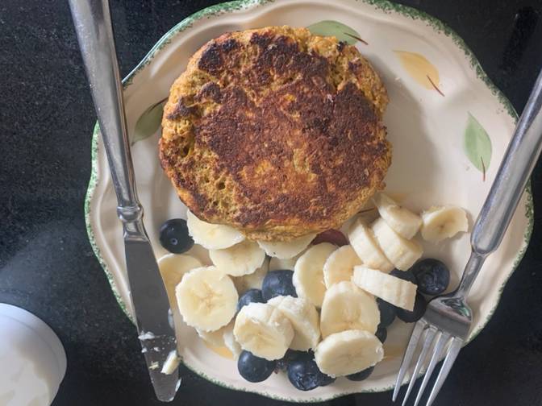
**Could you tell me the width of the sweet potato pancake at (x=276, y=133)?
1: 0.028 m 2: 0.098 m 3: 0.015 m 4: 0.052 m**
2: 0.098 m

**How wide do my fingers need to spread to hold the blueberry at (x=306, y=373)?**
0.021 m

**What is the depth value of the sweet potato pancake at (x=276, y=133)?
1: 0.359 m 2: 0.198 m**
1: 0.359 m

